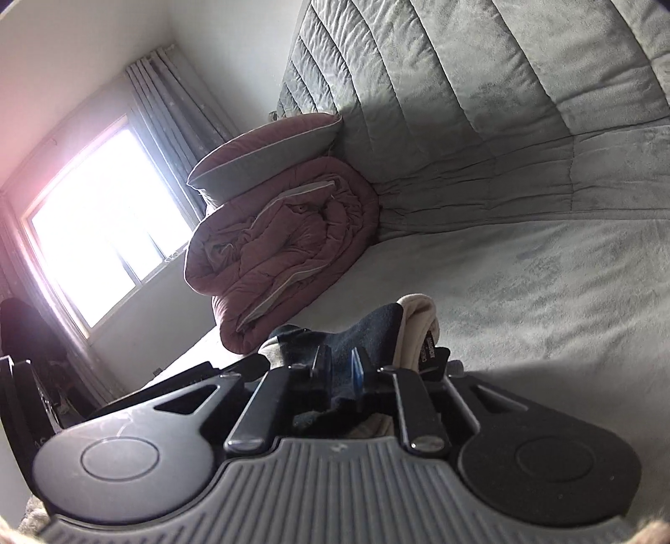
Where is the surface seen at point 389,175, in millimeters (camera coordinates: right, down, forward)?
(115, -225, 656)

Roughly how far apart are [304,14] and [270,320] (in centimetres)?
80.9

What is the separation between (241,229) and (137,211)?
6.885ft

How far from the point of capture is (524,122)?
0.975 feet

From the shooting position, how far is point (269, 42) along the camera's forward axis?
0.932 m

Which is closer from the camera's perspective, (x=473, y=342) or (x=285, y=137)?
(x=473, y=342)

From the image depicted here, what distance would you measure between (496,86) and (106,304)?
2852mm

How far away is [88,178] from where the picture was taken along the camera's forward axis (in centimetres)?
199.5

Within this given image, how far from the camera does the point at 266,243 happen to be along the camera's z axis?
2.326 ft

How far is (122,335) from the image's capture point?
6.681 ft

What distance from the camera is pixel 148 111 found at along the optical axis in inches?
72.70

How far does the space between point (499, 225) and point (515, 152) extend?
0.350 feet

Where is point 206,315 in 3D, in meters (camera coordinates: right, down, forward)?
(-1.003, 0.290, 2.237)

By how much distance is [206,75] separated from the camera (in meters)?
1.899

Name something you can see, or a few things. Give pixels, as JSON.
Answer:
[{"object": "bright window", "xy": [104, 234]}]

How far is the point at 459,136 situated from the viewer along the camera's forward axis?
1.350 ft

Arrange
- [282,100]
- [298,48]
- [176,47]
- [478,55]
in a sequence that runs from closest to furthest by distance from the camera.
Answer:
[478,55] < [298,48] < [282,100] < [176,47]

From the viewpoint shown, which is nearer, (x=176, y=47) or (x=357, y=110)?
(x=357, y=110)
